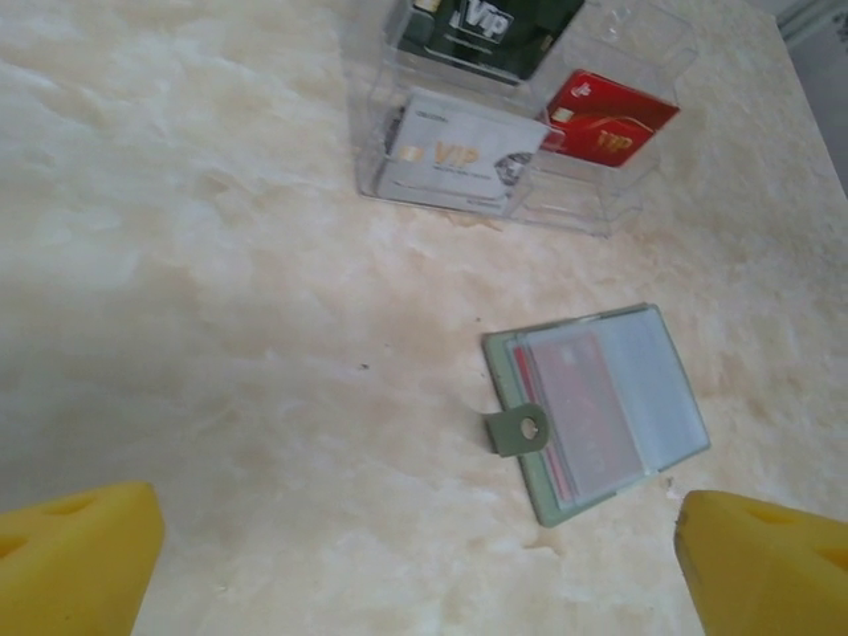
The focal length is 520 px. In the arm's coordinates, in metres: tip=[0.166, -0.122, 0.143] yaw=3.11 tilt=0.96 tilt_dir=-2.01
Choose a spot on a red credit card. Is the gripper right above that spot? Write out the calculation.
Red credit card: pixel (607, 118)
Going straight down, the gripper lands at: (248, 524)
Error right in the picture ≈ 0.171 m
Error up in the picture ≈ 0.235 m
Picture right, in the arm's axes = (cos(yaw), sin(yaw)) = (cos(3.11), sin(3.11)) = (-1.000, 0.032)
Picture up, in the arm's axes = (-sin(yaw), cos(yaw)) = (-0.032, -1.000)
Move = error right × picture right + error up × picture up = 0.171 × (-1.000, 0.032) + 0.235 × (-0.032, -1.000) = (-0.179, -0.230) m
Goal = tip + move = (0.166, -0.122) + (-0.179, -0.230) = (-0.013, -0.352) m
Distance to move = √((-0.179)² + (-0.230)²) = 0.291 m
Lined up (within 0.02 m)? 0.291 ≥ 0.02, so no
